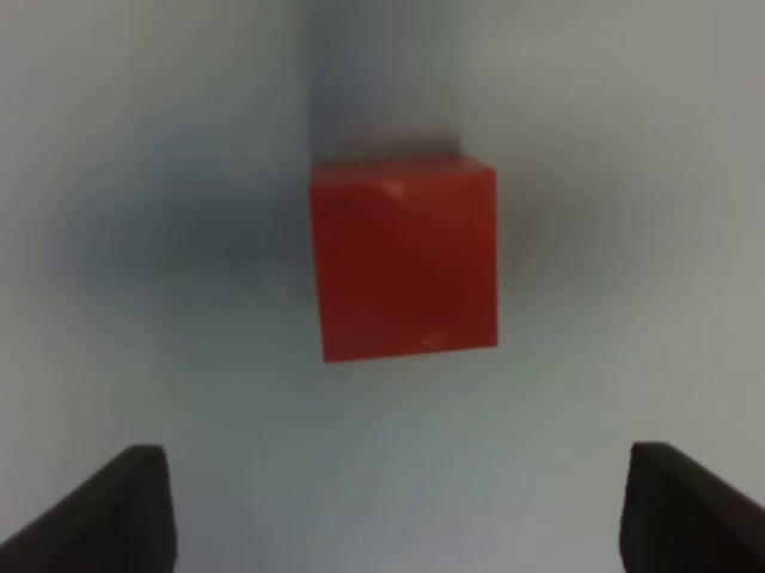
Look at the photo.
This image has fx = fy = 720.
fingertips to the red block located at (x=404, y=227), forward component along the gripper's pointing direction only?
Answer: Around 51 mm forward.
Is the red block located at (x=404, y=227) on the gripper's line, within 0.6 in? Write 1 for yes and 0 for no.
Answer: 0
